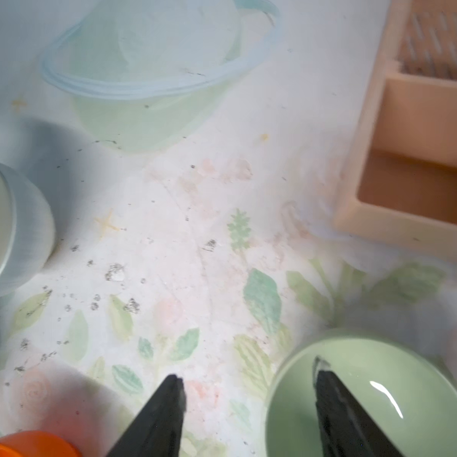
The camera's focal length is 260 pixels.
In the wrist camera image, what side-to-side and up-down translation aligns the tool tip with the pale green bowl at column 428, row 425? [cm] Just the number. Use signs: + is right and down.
[+11.9, +8.7]
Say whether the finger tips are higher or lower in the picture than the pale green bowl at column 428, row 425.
higher
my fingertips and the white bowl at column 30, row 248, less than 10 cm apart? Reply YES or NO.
NO
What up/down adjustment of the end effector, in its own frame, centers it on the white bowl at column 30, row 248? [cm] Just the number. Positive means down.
+2.1
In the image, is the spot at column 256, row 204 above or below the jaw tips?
above
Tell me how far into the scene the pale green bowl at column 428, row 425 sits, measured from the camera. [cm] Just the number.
16.5
